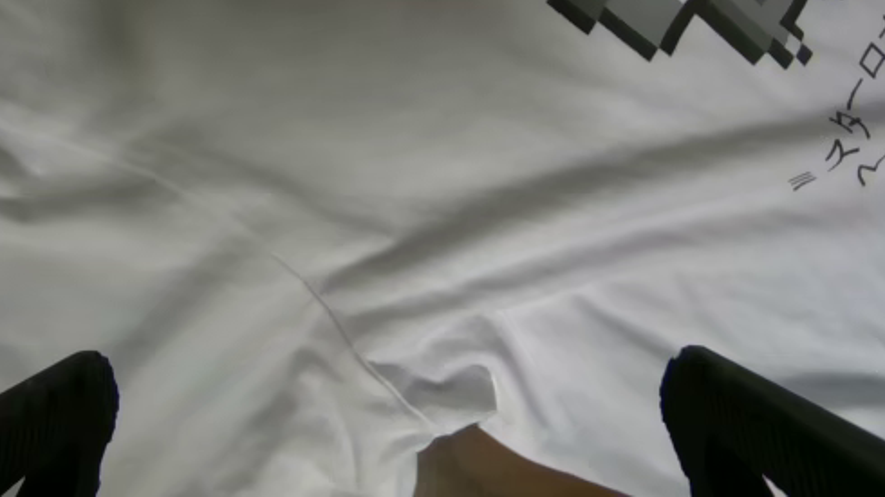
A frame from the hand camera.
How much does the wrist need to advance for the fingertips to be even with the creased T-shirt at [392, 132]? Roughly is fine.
Estimated 4 inches.
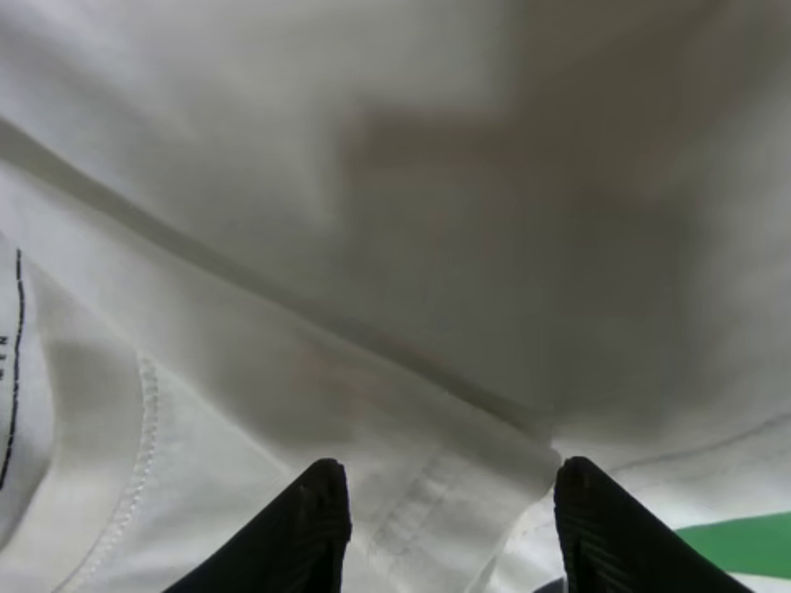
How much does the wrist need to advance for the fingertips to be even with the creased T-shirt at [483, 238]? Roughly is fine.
Estimated 1 inch.
